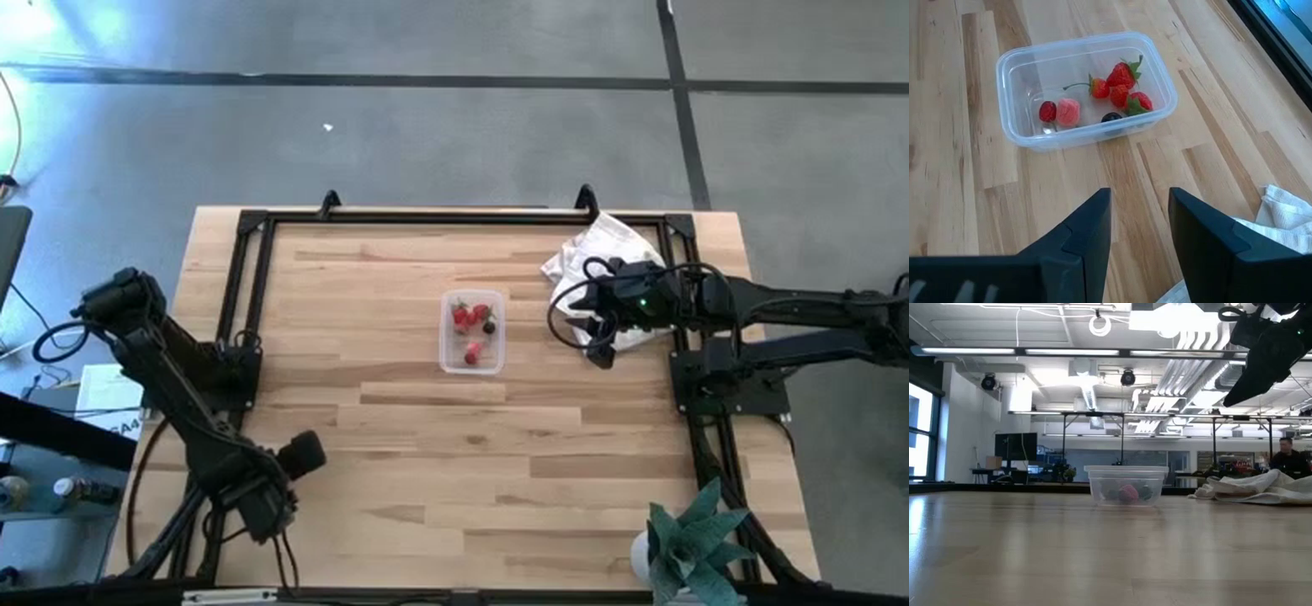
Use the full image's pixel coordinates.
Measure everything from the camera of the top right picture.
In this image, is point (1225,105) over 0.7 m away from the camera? No.
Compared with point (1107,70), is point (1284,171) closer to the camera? Yes.
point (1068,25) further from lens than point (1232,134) Yes.
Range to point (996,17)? 0.393 m.
